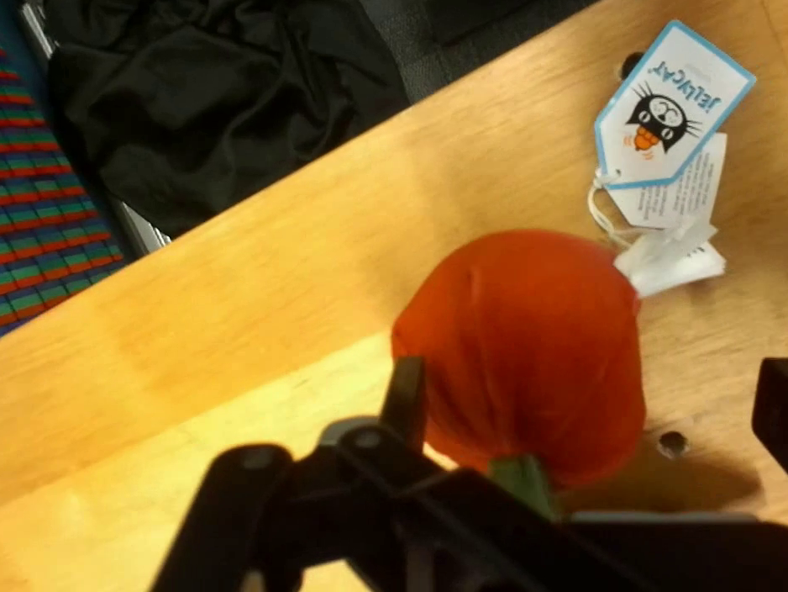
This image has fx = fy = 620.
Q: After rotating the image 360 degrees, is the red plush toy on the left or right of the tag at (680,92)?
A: left
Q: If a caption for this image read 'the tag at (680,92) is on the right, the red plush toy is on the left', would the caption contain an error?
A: no
